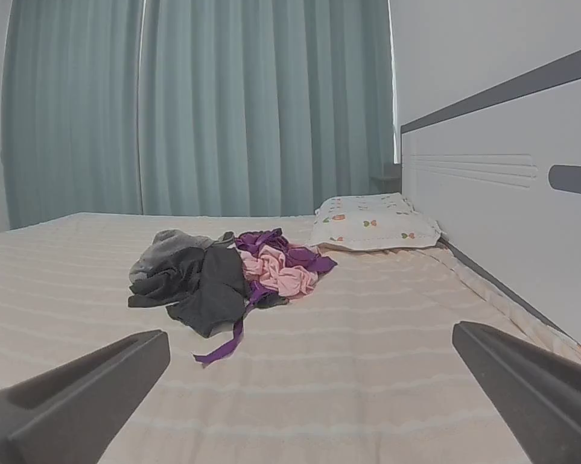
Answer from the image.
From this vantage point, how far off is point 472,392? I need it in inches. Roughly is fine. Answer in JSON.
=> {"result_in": 14}
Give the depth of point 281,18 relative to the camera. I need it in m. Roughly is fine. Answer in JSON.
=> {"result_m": 1.69}
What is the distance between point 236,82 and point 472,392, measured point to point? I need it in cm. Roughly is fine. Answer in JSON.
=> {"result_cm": 196}
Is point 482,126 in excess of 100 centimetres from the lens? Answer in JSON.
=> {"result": false}
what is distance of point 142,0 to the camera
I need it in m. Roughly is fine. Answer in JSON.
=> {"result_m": 1.75}
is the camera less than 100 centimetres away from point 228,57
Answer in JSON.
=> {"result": false}
